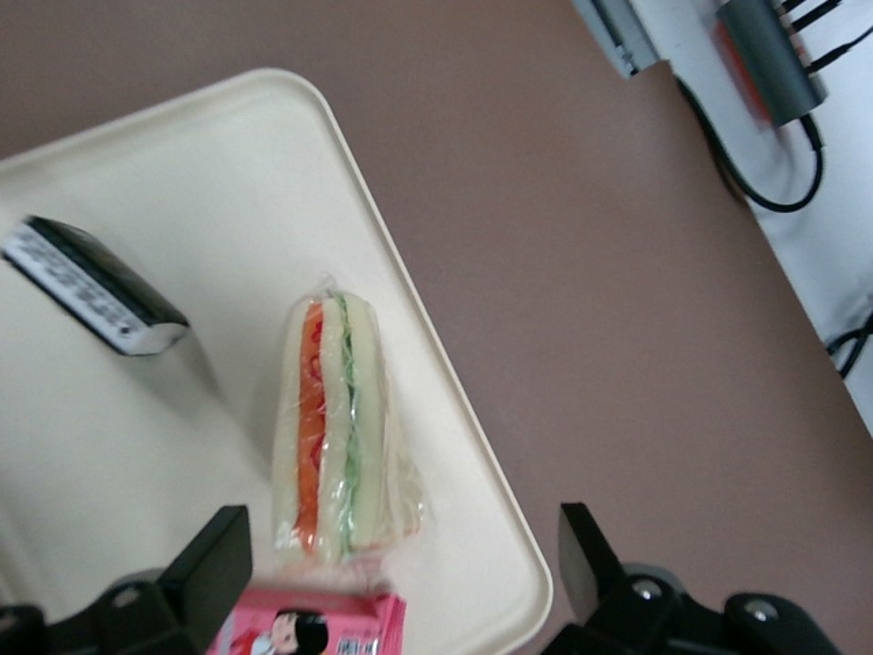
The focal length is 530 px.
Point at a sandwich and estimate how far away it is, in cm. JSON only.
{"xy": [338, 426], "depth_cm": 24.4}
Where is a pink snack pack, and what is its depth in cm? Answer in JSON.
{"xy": [317, 628], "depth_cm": 27.7}
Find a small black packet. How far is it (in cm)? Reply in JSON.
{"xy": [90, 287], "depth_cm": 24.3}
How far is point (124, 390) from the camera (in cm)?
29.3
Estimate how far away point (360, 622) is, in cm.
28.2
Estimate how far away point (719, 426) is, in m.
0.367
